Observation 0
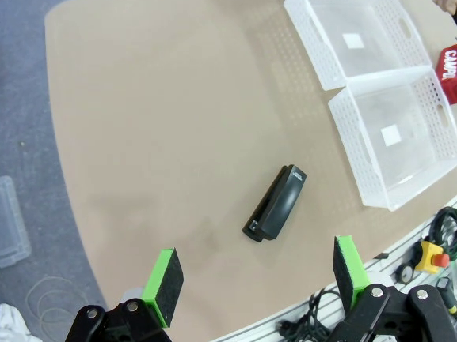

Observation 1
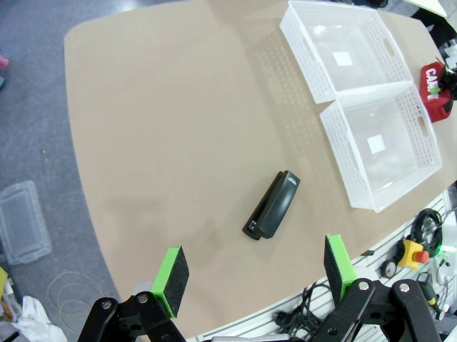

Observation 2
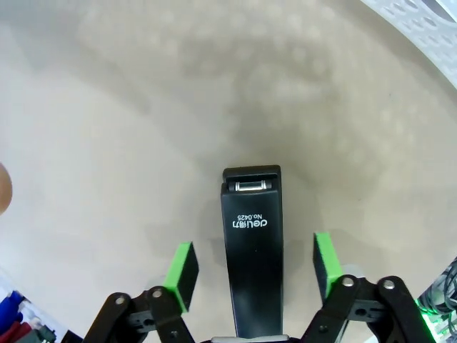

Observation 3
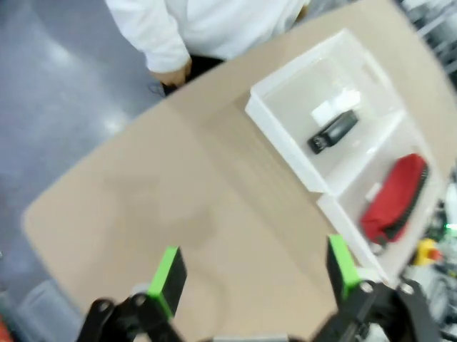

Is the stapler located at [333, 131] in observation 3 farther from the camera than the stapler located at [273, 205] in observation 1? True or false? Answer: true
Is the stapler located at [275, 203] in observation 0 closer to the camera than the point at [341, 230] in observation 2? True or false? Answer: false
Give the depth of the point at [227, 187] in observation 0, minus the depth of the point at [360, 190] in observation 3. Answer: -3 inches
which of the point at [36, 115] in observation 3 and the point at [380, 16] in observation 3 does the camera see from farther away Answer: the point at [36, 115] in observation 3
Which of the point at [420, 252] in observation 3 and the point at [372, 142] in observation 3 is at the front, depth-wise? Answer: the point at [372, 142] in observation 3
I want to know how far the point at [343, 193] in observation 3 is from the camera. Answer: 19 inches
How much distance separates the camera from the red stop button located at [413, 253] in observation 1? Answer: 24 inches
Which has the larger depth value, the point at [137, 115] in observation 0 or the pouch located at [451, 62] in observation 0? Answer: the pouch located at [451, 62] in observation 0
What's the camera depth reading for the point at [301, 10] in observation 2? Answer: 4 inches
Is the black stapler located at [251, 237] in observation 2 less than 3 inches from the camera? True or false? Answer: false
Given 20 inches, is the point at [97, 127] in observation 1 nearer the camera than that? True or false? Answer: true
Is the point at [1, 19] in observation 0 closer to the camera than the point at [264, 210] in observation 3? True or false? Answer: false
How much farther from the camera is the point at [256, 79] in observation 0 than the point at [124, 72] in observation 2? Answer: 12 inches
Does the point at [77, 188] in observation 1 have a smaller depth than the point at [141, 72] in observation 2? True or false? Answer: false
